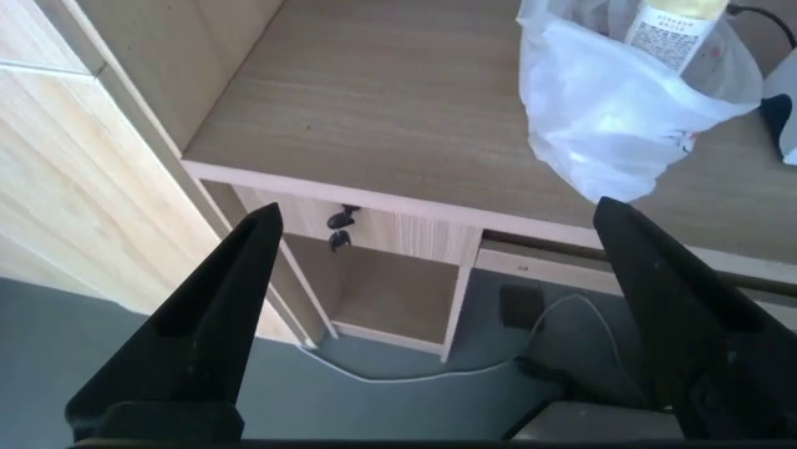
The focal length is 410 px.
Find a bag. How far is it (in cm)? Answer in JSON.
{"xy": [610, 101], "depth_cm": 32.8}
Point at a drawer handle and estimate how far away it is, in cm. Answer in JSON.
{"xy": [340, 235], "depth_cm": 46.5}
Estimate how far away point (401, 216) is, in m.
0.453
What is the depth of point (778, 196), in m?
0.392
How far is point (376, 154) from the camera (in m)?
0.425
